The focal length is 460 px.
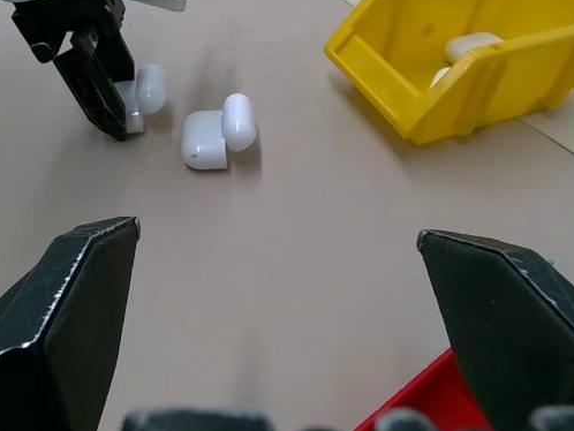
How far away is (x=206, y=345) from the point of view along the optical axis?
22.2cm

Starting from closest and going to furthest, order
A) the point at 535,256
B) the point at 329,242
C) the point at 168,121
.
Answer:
the point at 535,256 → the point at 329,242 → the point at 168,121

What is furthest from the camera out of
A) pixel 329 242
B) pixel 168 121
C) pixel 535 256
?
pixel 168 121

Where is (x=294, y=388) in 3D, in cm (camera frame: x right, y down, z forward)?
(0.3, 7.9, 21.0)

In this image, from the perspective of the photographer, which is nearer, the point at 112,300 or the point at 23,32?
the point at 112,300

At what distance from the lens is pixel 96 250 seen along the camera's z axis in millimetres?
72

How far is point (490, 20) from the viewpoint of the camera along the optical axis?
0.40m

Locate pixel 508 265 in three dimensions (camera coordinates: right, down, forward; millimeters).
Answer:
(35, 8, 75)

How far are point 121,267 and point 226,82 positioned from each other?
0.31 meters

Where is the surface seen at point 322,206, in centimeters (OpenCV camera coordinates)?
(2.1, -0.6, 28.7)

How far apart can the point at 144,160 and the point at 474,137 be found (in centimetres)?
23.3

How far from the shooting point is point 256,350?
0.22 m

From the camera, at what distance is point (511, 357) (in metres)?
0.07

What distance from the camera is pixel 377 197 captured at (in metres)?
0.29

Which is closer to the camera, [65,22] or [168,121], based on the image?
[65,22]

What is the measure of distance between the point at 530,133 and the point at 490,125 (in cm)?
2.7

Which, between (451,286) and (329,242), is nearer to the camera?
(451,286)

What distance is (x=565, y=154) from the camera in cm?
31.9

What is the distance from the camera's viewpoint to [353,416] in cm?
20.2

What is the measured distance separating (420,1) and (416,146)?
0.13 metres

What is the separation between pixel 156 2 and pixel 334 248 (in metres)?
0.19

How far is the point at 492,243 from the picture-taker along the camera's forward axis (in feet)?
0.27

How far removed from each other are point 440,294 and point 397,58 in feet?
1.09
